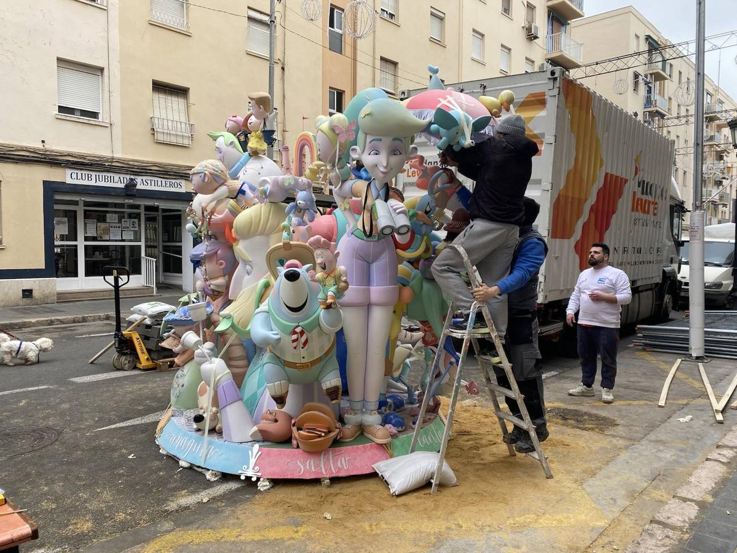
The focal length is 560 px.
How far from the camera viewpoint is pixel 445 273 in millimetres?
3754

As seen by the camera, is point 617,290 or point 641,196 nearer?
point 617,290

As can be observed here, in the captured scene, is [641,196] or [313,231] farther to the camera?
[641,196]

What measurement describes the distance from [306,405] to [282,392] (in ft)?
0.62

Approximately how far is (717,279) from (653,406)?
11.9 metres

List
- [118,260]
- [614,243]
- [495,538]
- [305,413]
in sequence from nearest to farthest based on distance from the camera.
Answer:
[495,538]
[305,413]
[614,243]
[118,260]

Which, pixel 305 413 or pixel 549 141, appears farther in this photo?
pixel 549 141

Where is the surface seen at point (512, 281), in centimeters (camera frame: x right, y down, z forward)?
(95, 3, 369)

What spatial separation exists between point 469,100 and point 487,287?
1.43 m

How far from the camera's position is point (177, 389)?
457 cm

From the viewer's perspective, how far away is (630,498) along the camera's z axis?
3.59m

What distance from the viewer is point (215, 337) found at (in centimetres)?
473

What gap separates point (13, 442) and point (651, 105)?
127 feet

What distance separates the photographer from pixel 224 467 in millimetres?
3828

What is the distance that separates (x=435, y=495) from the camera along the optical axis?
3.56 meters

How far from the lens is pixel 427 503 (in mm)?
3445

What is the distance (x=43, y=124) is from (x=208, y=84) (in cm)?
446

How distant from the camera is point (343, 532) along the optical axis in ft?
10.2

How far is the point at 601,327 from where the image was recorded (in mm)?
6090

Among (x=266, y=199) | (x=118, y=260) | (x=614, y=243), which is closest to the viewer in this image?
(x=266, y=199)

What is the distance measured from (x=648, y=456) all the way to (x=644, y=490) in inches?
28.9

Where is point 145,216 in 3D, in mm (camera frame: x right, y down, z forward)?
(-6421, -1725, 16031)

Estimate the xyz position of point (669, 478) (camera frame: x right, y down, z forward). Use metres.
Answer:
(2.13, 1.43, 3.93)
